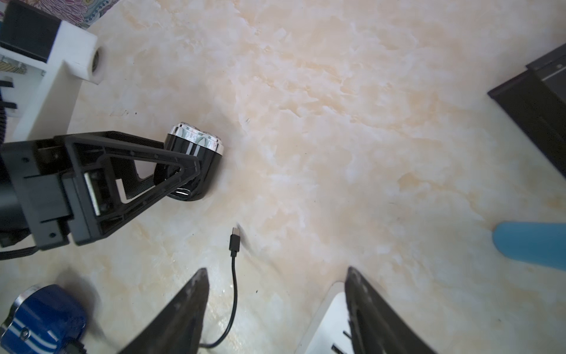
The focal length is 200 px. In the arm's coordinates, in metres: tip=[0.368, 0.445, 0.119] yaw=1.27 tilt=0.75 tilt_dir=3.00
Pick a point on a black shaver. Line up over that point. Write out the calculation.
Black shaver: pixel (210, 165)
Spot straight below the gripper: (293, 256)
Offset right in the image ≈ -0.078 m
Offset up in the image ≈ 0.080 m
Image right, in the arm's axes = (cos(yaw), sin(yaw)) = (cos(1.27), sin(1.27)) = (0.296, 0.955)
Image up, in the arm's axes = (-sin(yaw), cos(yaw)) = (-0.955, 0.296)
Move = offset right × image right + offset up × image up = -0.078 × (0.296, 0.955) + 0.080 × (-0.955, 0.296) = (-0.099, -0.051) m
Target = tip + move = (0.368, 0.445) + (-0.099, -0.051) = (0.269, 0.394) m
Distance to move = √((-0.099)² + (-0.051)²) = 0.111 m
Lined up already (within 0.02 m)? 0.111 ≥ 0.02, so no
